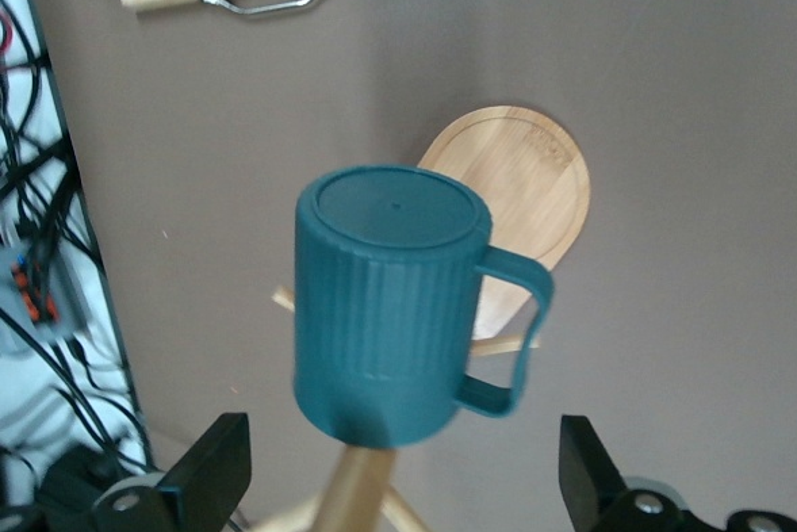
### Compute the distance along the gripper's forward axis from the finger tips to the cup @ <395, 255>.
0.7 in

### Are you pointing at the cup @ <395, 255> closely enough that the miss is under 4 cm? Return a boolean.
false

